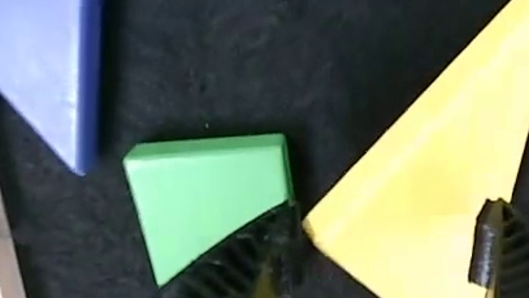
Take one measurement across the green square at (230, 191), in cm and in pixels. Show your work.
Real size ≈ 3.5 cm
Opposite edges: (137, 218), (289, 175)
Size in pixels = √((289 − 137)² + (218 − 175)²) = 158 px
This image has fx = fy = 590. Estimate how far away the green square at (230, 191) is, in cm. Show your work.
Depth = focal length × real size / size in pixels = 590 × 3.5 / 158 = 13.1 cm
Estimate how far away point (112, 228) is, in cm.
14.2
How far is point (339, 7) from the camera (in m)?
0.12
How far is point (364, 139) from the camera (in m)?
0.13
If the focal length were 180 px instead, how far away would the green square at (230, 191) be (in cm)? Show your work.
Depth = focal length × real size / size in pixels = 180 × 3.5 / 158 = 4.0 cm
